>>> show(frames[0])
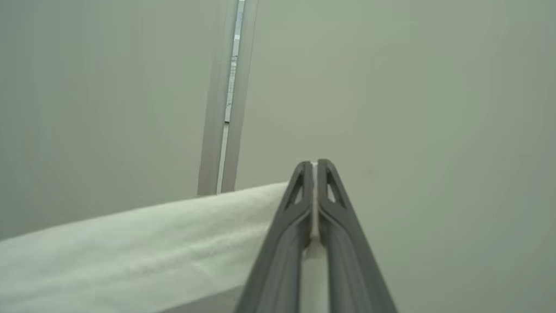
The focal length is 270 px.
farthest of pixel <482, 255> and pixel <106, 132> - pixel <106, 132>
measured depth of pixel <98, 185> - 650 mm
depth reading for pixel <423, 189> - 559 mm
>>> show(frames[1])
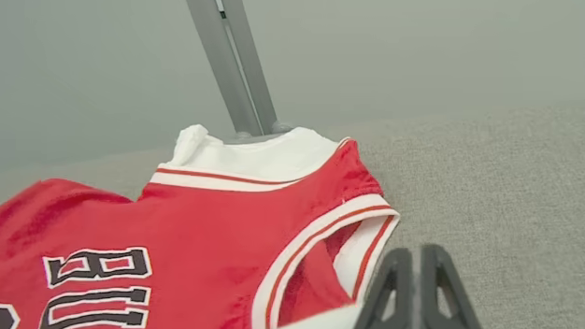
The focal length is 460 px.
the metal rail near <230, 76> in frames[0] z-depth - 605 mm
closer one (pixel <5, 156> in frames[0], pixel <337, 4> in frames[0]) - pixel <337, 4> in frames[0]
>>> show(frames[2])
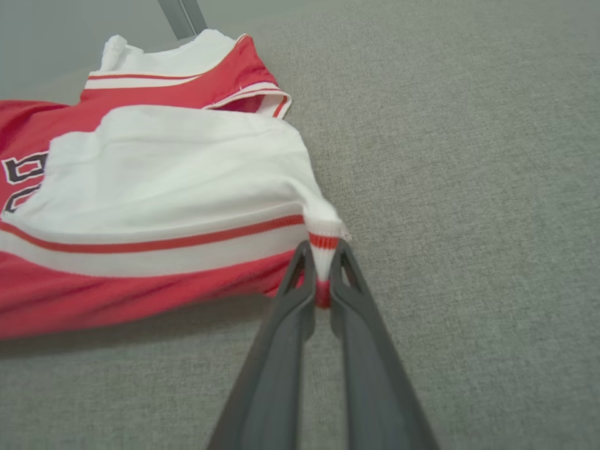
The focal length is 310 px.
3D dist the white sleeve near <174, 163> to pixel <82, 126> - 142 mm
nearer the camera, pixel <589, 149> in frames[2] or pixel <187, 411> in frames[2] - pixel <187, 411> in frames[2]
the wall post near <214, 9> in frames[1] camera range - 742 mm
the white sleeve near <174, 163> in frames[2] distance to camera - 147 mm
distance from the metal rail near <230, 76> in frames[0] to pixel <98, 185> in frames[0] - 391 mm
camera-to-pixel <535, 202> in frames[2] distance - 140 mm
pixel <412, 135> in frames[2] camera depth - 177 mm
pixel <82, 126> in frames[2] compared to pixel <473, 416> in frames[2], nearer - pixel <473, 416> in frames[2]
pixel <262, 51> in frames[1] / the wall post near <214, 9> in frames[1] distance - 86 mm
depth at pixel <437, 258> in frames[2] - 136 mm
